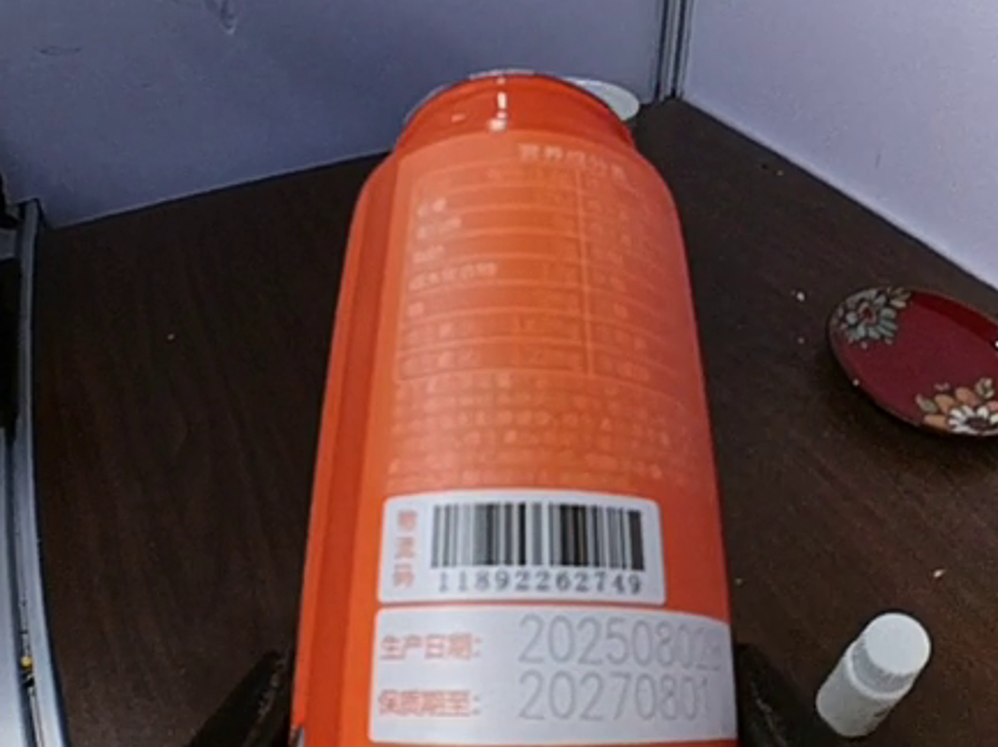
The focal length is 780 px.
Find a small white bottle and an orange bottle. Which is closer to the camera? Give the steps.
Small white bottle: at (874, 672), depth ≈ 25.1 cm
Orange bottle: at (517, 653), depth ≈ 6.4 cm
Depths: 6.4 < 25.1
Closer to the camera: orange bottle
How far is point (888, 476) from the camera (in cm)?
40.5
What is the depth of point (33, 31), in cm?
57.8
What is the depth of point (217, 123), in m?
0.708
